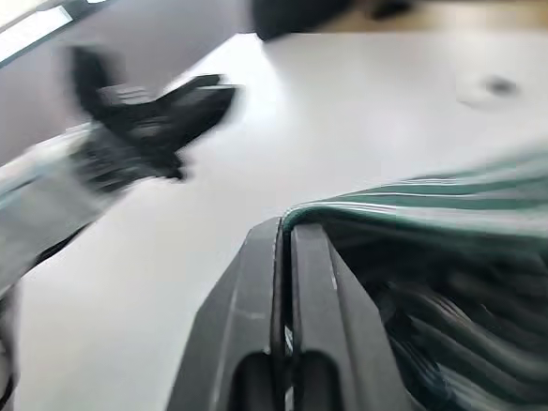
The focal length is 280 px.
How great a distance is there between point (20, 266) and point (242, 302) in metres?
0.27

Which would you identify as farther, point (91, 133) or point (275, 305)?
point (91, 133)

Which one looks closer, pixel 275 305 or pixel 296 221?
pixel 275 305

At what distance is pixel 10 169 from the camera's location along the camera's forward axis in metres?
0.23

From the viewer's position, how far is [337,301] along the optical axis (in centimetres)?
6.0

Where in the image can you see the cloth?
(426, 226)

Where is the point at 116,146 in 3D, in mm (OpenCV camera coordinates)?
(-117, -43, 218)

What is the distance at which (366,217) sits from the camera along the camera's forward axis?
90mm

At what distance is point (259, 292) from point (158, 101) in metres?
0.21

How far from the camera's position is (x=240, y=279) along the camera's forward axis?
0.215ft

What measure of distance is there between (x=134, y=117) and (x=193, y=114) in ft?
0.14

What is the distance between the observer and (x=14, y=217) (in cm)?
22.5

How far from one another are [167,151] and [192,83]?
0.07m

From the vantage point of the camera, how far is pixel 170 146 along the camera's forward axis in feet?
0.74

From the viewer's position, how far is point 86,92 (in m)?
0.20

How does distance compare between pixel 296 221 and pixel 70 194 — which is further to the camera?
pixel 70 194

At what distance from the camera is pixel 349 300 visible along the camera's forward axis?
2.38 inches

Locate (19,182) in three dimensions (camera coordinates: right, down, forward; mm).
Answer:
(-198, -18, 225)
